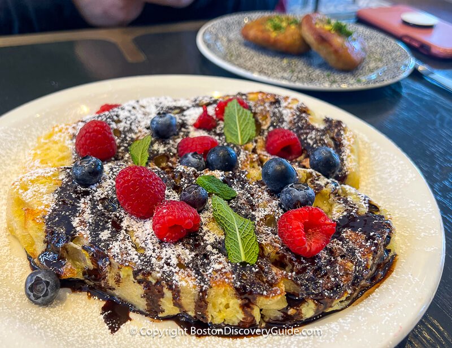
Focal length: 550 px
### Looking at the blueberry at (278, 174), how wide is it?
approx. 1.7 cm

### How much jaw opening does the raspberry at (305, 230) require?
approx. 2.5 cm

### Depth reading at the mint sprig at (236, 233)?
approx. 25.0 cm

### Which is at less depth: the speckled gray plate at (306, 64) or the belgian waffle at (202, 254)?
the belgian waffle

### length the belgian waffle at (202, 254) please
approx. 17.6 cm

